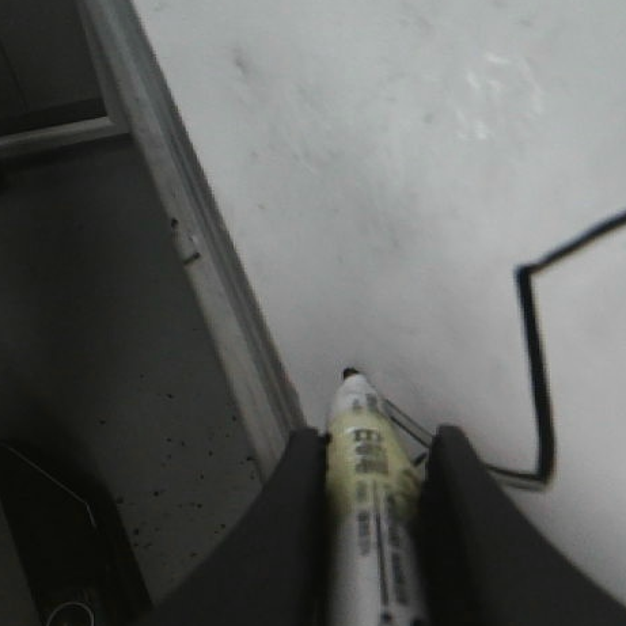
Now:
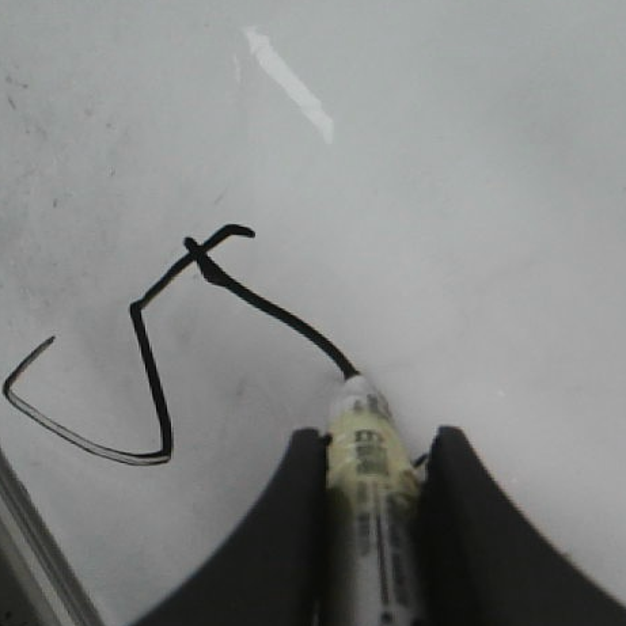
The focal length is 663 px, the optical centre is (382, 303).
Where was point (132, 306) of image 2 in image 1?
[520, 269]
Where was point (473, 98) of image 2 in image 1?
out of view
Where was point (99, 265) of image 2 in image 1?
[479, 207]
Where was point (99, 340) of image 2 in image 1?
[461, 303]
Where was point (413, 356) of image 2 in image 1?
out of view
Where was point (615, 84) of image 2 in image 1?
out of view
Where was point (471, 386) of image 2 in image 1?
out of view
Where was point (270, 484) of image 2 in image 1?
on the gripper
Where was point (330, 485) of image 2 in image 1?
on the gripper
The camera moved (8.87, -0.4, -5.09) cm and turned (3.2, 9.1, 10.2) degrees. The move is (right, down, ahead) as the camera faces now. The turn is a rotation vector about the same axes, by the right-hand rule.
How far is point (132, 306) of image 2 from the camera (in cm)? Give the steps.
Same point in image 1: (520, 269)
Lens distortion: small
With the camera's turn undone = (520, 269) rotated by (-3.2, -9.1, -10.2) degrees = (408, 292)
Parallax in x = 408 - 132 = 276 px
Pixels from centre = 408 - 382 = 26 px
Depth = (focal length * move right - pixels from centre * move ahead) / parallax = (663 * 8.87 - 26 * (-5.09)) / 276 = (5880.81 - (-132.34)) / 276 = 6013.15 / 276 = 21.8 cm
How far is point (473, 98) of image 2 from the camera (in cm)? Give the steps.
Same point in image 1: out of view, so can't triangulate
Depth ≈ 17.9 cm
